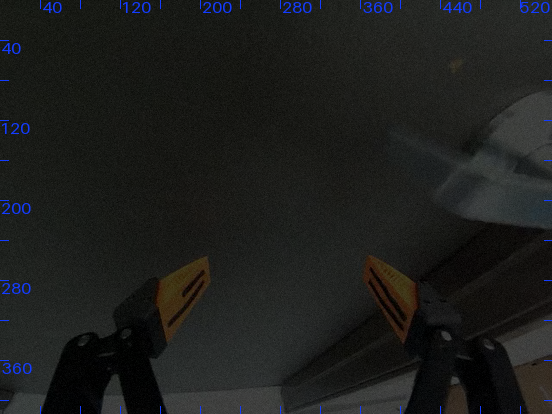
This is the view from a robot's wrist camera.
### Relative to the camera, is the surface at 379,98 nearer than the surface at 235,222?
yes

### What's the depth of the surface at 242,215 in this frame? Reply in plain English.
The surface at 242,215 sits about 17.1 centimeters away.

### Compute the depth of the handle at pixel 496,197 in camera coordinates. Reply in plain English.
Roughly 8.9 centimeters.

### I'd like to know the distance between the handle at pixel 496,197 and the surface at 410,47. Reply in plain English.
~8.5 centimeters

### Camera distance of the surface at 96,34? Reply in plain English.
I'd estimate 8.8 centimeters.

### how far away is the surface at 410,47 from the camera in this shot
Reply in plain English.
10.4 centimeters or so.

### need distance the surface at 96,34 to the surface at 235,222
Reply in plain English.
Looks like 13.1 centimeters.

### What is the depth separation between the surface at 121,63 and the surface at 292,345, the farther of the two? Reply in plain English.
Just about 34.0 centimeters.

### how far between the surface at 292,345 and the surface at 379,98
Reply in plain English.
It comes to 47.0 centimeters.

